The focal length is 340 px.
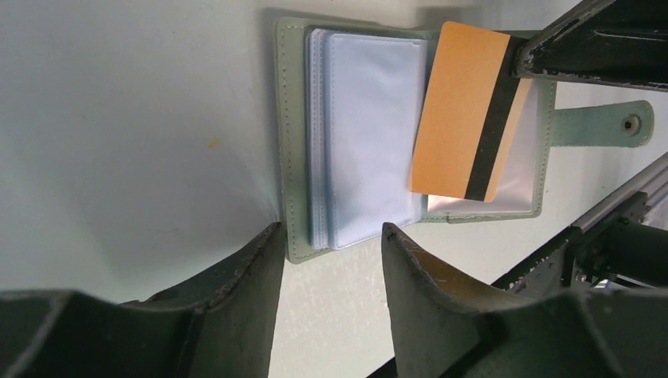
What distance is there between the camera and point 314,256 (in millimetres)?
168

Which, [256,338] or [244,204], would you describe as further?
[244,204]

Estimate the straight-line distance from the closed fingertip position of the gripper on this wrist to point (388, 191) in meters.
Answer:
0.039

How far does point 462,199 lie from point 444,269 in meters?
0.110

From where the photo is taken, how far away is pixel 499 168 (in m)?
0.185

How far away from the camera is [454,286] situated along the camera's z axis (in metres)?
0.080

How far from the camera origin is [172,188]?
12.4cm

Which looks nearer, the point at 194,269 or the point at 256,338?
the point at 256,338

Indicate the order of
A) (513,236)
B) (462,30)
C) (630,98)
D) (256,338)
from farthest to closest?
(630,98) > (513,236) > (462,30) > (256,338)

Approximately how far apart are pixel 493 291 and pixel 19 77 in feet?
0.453

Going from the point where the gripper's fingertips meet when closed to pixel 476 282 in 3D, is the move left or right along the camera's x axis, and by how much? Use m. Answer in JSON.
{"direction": "right", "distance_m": 0.037}

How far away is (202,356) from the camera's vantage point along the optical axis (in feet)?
0.192

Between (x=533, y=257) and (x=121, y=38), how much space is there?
348 millimetres

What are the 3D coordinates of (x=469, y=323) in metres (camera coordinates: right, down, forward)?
(0.020, 0.020, 0.052)

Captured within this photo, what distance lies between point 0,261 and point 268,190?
8.8cm

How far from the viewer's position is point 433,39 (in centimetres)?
16.9

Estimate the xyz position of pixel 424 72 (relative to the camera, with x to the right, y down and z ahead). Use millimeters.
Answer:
(44, -58, 167)

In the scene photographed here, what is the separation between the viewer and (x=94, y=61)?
0.339 feet

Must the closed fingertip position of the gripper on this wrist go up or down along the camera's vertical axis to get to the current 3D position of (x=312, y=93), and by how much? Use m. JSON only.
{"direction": "up", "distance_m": 0.058}

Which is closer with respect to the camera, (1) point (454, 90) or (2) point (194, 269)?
(2) point (194, 269)

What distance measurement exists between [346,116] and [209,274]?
0.286ft

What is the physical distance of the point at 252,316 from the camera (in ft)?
0.298

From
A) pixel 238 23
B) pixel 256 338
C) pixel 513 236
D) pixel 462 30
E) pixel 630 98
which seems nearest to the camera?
pixel 256 338

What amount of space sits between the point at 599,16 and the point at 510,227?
0.164m

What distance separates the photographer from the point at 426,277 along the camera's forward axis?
86 millimetres

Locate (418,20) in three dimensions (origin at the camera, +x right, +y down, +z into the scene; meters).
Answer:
(0.042, -0.087, 0.172)

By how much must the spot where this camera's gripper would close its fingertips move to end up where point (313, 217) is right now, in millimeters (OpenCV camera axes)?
(-8, -5, 4)
